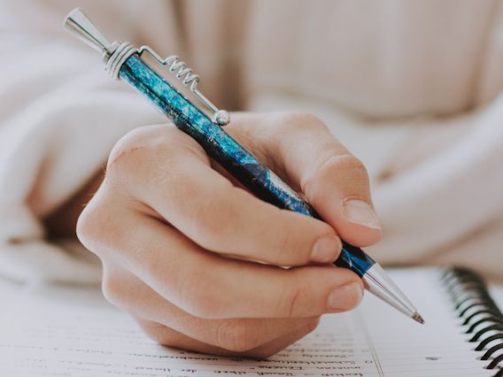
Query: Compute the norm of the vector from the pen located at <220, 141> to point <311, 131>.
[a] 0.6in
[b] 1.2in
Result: [b] 1.2in
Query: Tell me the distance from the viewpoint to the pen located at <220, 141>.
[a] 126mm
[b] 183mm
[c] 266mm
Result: [c] 266mm
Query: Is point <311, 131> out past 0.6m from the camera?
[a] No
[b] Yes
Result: [a] No
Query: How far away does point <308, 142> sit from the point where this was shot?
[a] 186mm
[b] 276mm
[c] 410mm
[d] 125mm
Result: [b] 276mm
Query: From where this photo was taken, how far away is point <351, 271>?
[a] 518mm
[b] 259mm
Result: [b] 259mm
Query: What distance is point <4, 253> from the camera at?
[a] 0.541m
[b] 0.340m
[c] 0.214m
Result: [b] 0.340m
